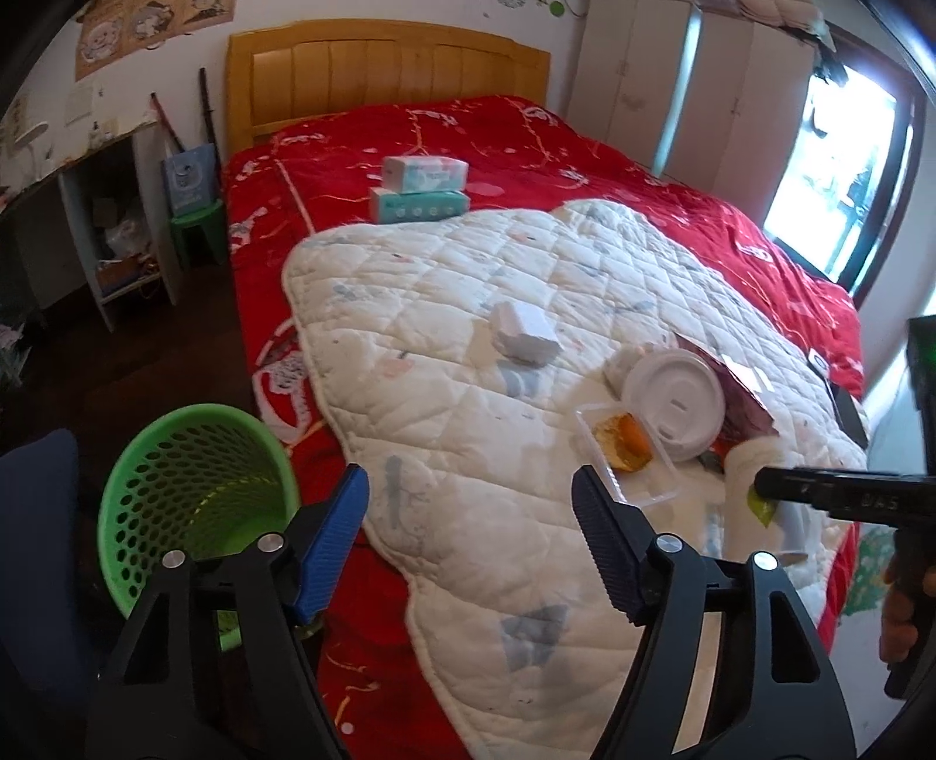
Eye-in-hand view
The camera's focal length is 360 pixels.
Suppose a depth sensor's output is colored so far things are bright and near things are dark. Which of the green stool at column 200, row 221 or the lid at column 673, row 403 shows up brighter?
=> The green stool
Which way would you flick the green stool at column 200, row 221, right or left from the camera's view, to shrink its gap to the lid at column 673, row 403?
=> Right
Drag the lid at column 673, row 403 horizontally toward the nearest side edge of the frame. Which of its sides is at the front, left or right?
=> Right
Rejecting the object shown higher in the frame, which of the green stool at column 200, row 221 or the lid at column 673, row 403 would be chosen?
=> The lid
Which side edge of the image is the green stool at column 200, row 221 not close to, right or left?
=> Right
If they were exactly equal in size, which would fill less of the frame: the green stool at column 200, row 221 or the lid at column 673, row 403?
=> The green stool
